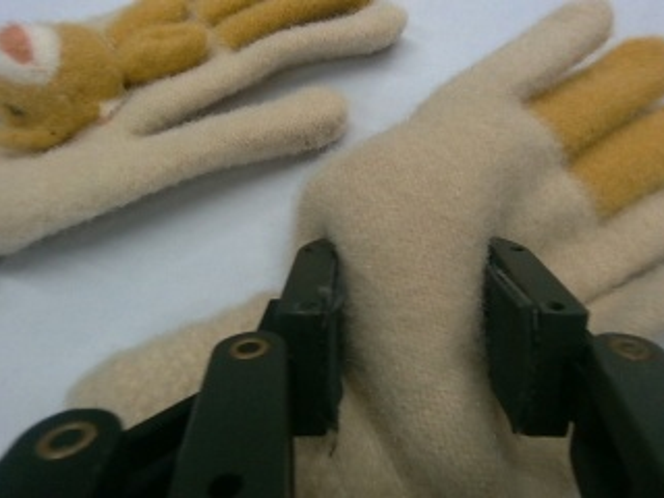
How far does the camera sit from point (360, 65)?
0.510 feet

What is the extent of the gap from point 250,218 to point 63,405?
6.6cm

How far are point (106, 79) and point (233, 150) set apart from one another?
4.6cm

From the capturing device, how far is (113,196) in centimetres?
12.2

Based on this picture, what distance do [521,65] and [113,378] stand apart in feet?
0.40

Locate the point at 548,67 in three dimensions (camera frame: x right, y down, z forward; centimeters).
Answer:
(5.9, -4.9, 11.7)

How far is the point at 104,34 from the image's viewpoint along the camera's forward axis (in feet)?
0.48

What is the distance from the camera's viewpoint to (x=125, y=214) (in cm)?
13.9

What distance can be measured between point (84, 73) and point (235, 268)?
0.231 ft

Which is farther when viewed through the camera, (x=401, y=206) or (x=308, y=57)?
(x=308, y=57)

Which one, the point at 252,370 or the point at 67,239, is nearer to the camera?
the point at 252,370

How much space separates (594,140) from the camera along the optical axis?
11.4 cm

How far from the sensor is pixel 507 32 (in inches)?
6.15

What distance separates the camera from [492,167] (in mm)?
97

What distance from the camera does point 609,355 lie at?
0.06 metres

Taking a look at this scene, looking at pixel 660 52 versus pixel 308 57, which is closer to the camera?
pixel 660 52

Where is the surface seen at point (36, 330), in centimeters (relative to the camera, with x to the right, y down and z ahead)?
(-7.8, 2.2, 12.6)
